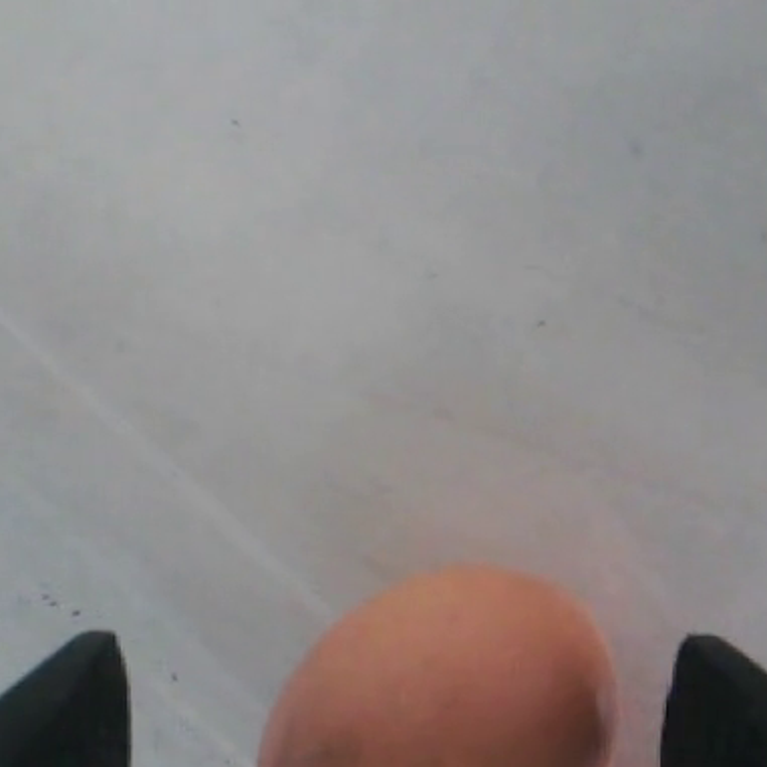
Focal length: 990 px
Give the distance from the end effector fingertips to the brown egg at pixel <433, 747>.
0.6 cm

